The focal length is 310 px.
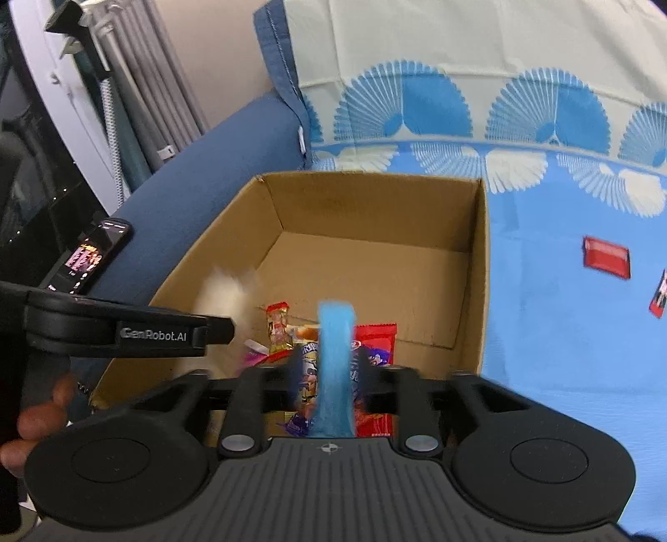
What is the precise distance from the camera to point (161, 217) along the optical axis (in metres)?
0.349

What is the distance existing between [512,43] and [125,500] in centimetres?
67.0

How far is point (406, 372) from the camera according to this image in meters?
0.093

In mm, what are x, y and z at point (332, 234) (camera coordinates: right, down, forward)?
(2, -61, 425)

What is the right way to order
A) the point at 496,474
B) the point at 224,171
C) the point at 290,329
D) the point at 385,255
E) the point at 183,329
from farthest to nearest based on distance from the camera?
the point at 224,171, the point at 385,255, the point at 290,329, the point at 183,329, the point at 496,474

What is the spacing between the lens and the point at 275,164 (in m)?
0.518

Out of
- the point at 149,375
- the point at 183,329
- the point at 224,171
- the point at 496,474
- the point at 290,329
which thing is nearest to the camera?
the point at 496,474

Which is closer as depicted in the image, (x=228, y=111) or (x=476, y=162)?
(x=476, y=162)

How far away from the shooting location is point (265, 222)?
42.0 centimetres

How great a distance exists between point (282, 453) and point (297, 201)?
38.0 cm

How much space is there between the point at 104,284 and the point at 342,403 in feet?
1.002

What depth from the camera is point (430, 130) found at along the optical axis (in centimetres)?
53.8

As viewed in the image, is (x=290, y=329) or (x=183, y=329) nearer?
(x=183, y=329)

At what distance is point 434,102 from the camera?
1.635 feet

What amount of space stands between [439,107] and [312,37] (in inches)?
11.44

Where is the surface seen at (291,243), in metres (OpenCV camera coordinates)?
(-0.057, -0.051, 0.440)

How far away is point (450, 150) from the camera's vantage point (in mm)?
540

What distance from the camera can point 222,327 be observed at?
16.2 centimetres

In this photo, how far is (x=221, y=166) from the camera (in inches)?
17.07

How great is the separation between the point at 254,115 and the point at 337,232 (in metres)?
0.329

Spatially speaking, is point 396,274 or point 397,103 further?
point 397,103

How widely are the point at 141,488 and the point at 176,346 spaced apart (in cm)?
10.0

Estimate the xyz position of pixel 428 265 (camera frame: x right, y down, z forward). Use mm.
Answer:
(116, -16, 358)
